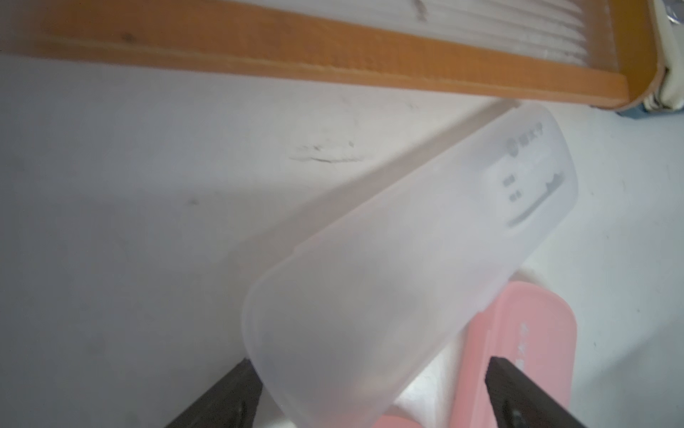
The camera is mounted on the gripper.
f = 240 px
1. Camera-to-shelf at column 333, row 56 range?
9.3 centimetres
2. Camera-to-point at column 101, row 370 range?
7.9 centimetres
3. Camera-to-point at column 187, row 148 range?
9.2 centimetres
